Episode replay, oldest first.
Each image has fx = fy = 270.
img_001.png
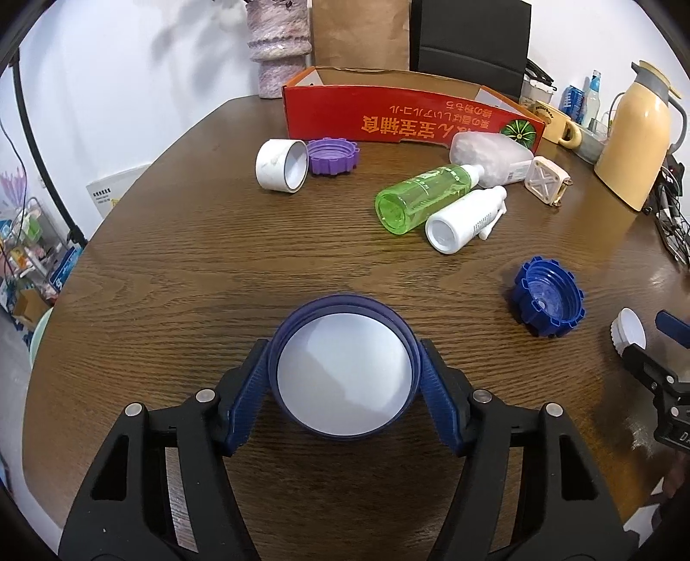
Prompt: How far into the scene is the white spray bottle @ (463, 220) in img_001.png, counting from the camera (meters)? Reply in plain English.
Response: About 0.151 m from the camera.

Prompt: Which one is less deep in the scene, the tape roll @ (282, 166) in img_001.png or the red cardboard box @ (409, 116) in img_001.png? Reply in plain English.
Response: The nearer one is the tape roll.

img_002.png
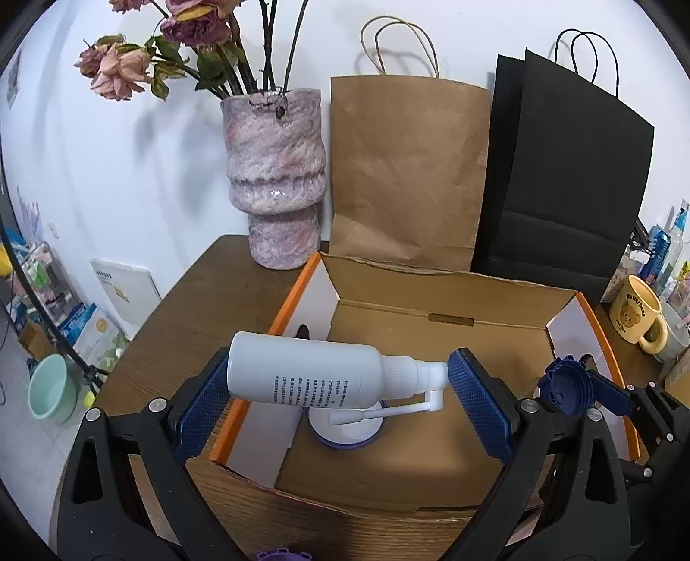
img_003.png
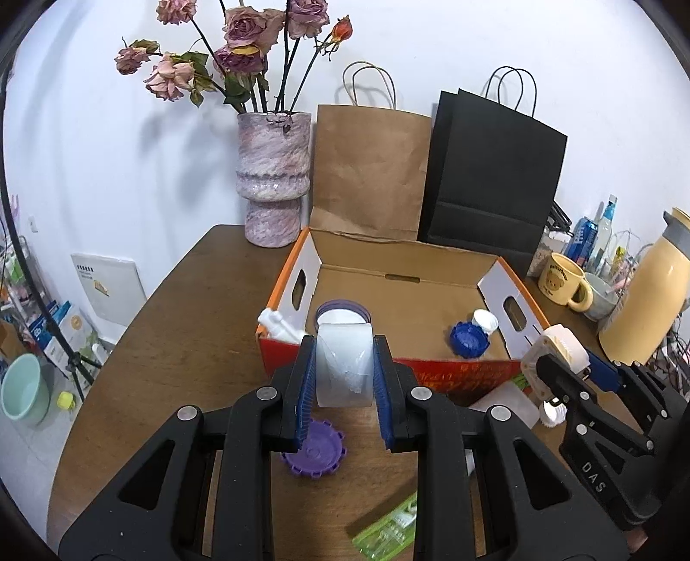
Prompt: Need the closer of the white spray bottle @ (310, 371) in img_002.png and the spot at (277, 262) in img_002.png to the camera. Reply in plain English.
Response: The white spray bottle @ (310, 371) in img_002.png is the nearer one.

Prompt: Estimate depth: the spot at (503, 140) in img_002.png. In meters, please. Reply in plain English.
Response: Looks like 0.238 m.

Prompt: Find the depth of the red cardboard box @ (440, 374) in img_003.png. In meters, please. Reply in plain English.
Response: 0.217 m from the camera.

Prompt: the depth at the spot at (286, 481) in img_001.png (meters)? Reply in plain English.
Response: I'd estimate 0.085 m.

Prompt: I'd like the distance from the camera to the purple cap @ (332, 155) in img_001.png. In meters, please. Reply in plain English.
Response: I'd estimate 0.221 m.

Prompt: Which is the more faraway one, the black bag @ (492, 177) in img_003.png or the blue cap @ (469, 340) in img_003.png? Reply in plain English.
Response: The black bag is further.

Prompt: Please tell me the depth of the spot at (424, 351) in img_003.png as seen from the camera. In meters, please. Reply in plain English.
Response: Roughly 0.301 m.

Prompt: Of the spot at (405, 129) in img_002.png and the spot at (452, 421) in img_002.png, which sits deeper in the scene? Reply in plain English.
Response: The spot at (405, 129) in img_002.png.

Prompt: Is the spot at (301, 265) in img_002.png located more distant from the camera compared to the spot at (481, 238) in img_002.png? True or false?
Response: true

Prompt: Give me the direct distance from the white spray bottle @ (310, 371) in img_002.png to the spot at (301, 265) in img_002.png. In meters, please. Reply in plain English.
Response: About 0.287 m.

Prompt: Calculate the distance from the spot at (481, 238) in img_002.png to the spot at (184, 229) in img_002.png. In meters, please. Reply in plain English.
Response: Looks like 0.557 m.

